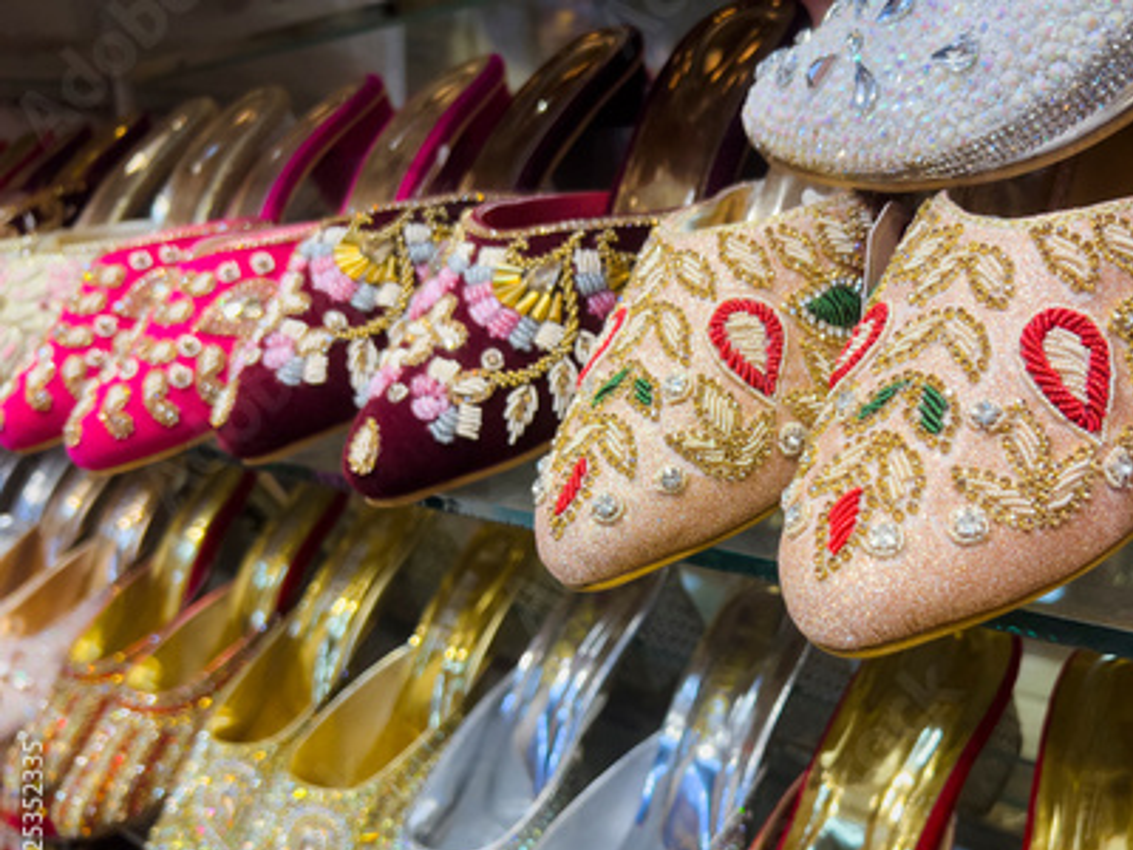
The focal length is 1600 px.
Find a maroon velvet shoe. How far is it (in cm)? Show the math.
Position in the image: (400, 256)
Opposite edges: (219, 437), (633, 29)
Span in pixels = √((633 − 219)² + (437 − 29)²) = 581 px
Actual span ≈ 19.1 cm
Distance from the camera = focal length × actual span / span in pixels = 1600 × 19.1 / 581 = 52.6 cm
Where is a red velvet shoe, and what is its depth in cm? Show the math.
Position in the image: (247, 284)
Opposite edges: (72, 454), (497, 58)
Span in pixels = √((497 − 72)² + (454 − 58)²) = 581 px
Actual span ≈ 20.7 cm
Distance from the camera = focal length × actual span / span in pixels = 1600 × 20.7 / 581 = 57.0 cm
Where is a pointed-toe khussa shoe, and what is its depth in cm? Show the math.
Position in the image: (701, 383)
Opposite edges: (570, 585), (834, 196)
Span in pixels = √((834 − 570)² + (585 − 196)²) = 470 px
Actual span ≈ 11.9 cm
Distance from the camera = focal length × actual span / span in pixels = 1600 × 11.9 / 470 = 40.5 cm
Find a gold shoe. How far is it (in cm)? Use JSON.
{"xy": [361, 766], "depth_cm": 56.6}
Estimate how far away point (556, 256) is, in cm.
47.4
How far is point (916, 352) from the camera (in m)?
0.36
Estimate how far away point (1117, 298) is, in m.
0.36
